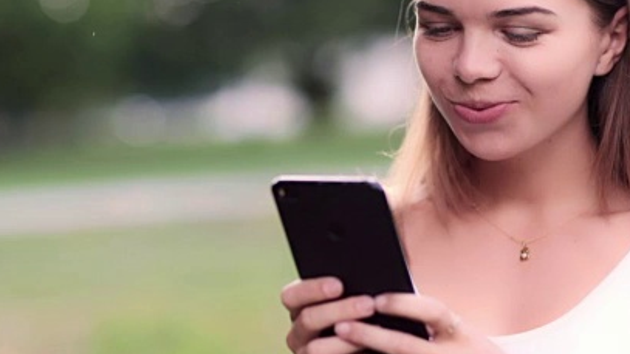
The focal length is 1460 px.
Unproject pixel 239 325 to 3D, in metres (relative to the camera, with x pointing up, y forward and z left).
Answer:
(-0.91, 8.95, 0.46)

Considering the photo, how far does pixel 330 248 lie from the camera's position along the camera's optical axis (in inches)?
74.4

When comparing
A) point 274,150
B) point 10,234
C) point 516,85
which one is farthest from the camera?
point 274,150

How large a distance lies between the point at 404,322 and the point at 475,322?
1.11 feet

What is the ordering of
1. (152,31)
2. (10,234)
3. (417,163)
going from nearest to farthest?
1. (417,163)
2. (10,234)
3. (152,31)

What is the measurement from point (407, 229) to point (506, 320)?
287 mm

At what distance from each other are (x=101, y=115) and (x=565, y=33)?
37.6 m

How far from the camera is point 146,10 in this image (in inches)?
1745

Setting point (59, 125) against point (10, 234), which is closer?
point (10, 234)

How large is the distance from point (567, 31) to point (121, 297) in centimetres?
836

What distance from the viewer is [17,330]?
916 cm

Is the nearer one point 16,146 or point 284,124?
point 16,146

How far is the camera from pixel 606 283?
2104 millimetres

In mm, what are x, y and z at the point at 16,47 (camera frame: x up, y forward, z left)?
(3141, 35119, 7218)

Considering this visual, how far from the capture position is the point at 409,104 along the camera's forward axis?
277cm

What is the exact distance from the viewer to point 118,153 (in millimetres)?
31432

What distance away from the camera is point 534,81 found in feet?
6.82

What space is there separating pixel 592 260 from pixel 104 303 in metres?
8.08

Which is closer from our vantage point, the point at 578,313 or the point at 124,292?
the point at 578,313

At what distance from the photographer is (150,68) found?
4574 centimetres

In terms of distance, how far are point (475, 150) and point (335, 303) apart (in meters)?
0.38

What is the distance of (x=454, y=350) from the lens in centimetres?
187

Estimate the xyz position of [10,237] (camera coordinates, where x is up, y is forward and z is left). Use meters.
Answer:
(-0.61, 14.63, 3.06)
